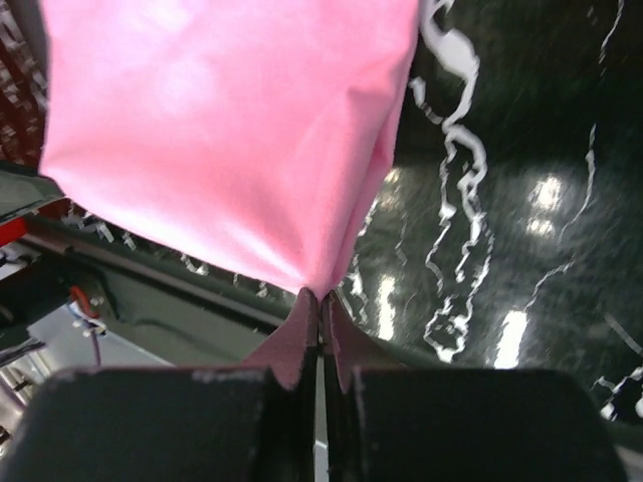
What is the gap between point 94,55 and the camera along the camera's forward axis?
236mm

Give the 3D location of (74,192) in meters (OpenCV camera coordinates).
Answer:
(-0.161, -0.034, 0.250)

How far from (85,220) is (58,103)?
0.169 metres

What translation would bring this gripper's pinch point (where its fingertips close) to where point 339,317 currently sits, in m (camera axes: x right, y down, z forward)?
(0.006, 0.001, -0.038)

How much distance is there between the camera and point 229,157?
20.4 centimetres

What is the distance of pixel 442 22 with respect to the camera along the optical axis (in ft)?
0.498

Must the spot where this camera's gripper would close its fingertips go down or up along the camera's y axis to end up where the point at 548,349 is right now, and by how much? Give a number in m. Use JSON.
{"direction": "down", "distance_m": 0.035}

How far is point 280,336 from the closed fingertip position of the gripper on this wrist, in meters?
0.052

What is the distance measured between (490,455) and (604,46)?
0.509 ft

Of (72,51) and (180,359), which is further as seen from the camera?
(180,359)

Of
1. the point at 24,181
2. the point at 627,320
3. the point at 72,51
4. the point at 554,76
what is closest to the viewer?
the point at 554,76

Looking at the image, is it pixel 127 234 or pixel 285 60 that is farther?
pixel 127 234

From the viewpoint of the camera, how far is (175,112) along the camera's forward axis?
0.217m

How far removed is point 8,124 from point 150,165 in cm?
26.1

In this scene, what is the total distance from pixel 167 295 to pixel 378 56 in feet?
1.029

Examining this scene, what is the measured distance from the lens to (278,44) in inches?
7.07

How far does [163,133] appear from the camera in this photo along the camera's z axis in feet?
0.731

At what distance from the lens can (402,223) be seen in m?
0.208

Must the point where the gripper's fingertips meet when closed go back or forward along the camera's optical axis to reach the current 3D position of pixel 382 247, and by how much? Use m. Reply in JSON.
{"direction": "forward", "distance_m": 0.073}

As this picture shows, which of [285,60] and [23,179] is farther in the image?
[23,179]

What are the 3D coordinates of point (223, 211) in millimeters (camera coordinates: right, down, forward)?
(-51, -17, 197)

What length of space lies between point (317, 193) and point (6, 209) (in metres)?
0.235

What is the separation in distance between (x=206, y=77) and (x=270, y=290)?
15.4cm

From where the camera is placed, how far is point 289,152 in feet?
0.618

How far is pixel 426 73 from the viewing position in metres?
0.164

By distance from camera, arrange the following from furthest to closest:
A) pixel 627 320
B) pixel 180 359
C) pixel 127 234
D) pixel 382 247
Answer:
1. pixel 180 359
2. pixel 127 234
3. pixel 382 247
4. pixel 627 320

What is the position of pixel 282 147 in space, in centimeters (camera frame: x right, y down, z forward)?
(-2.1, -4.8, 19.0)
